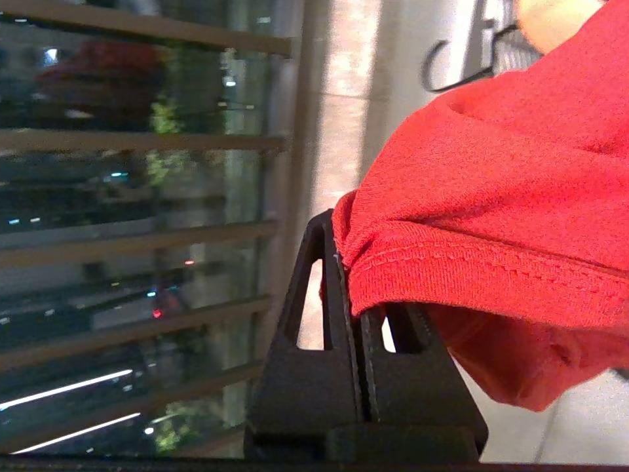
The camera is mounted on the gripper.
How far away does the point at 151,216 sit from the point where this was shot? The depth is 54.9 cm.
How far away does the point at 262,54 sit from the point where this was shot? The depth is 55.3 cm.
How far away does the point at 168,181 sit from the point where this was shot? The depth is 55.1 cm.
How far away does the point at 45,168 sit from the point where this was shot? The depth is 48.2 cm.
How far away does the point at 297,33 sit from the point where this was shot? The depth is 54.9 cm.
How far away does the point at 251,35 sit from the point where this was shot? The depth is 54.6 cm.
